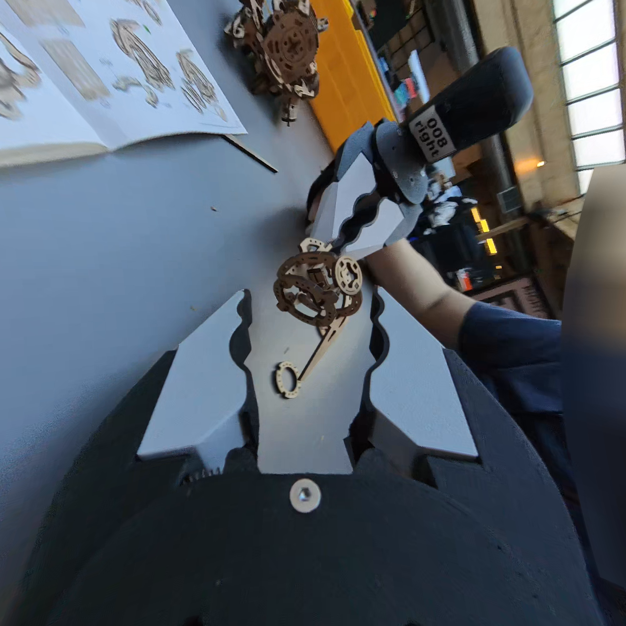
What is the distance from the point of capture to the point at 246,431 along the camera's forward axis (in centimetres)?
7.4

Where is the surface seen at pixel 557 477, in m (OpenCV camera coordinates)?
(0.260, 0.175, 0.280)

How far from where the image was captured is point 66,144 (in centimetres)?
10.9

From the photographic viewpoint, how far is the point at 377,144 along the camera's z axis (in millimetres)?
207

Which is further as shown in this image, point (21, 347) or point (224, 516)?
point (21, 347)

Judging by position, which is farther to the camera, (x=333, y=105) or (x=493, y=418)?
(x=333, y=105)

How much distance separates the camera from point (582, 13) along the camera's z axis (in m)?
4.361

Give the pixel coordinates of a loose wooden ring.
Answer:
(287, 379)

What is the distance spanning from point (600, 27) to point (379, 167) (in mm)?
7551

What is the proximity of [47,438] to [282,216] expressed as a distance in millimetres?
224

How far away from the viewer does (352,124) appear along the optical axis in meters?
0.430

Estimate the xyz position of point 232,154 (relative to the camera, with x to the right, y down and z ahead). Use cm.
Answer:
(-6.6, -13.2, 21.8)

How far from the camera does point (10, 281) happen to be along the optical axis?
0.089 m

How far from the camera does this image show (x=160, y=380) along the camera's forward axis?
0.261ft

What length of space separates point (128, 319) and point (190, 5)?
11.86 inches

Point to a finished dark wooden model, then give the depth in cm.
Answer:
(284, 47), 26.2 cm

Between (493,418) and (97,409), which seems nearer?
(493,418)

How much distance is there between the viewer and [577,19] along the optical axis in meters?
4.441

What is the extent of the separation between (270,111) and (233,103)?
0.074 metres
